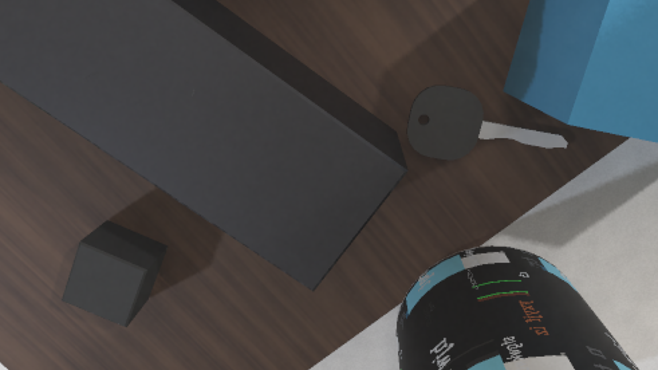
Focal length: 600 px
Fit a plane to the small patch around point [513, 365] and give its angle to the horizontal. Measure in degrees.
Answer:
90°
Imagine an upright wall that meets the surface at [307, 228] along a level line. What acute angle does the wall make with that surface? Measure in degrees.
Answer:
90°
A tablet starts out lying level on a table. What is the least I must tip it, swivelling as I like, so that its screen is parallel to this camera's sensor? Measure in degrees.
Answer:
15°
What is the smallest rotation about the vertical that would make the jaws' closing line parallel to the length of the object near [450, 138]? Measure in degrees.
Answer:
9°
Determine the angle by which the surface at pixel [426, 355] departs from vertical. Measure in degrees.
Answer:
0°
